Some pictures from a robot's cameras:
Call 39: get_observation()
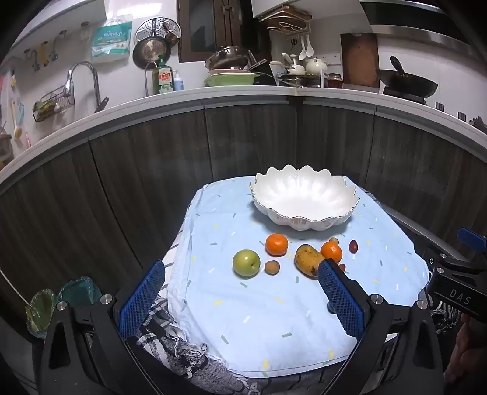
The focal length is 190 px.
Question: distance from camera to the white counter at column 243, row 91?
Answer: 57.9 cm.

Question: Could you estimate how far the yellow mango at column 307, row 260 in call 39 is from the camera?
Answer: 30.1 cm.

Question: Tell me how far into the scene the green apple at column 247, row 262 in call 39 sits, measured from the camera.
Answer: 30.2 cm.

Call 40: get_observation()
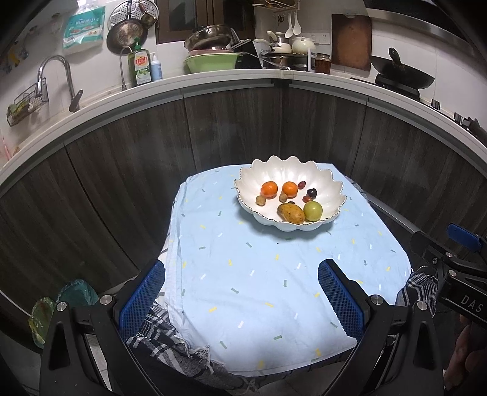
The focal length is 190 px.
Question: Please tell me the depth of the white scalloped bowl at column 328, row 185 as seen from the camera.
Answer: 48.3 cm.

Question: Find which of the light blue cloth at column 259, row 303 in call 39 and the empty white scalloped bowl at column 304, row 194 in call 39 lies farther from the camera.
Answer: The empty white scalloped bowl.

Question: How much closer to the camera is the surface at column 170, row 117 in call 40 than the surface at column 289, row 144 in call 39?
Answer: 32.1 cm.

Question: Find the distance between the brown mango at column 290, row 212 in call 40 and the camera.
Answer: 41.2 cm.

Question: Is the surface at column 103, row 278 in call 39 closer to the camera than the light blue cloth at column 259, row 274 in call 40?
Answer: No.

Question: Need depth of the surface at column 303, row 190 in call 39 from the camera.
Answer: 55.1 cm.

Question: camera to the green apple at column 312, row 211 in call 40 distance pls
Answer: 41.0 cm.

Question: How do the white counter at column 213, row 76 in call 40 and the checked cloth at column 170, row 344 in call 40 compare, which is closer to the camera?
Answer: The checked cloth.

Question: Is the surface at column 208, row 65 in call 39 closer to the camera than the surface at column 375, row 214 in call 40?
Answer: No.

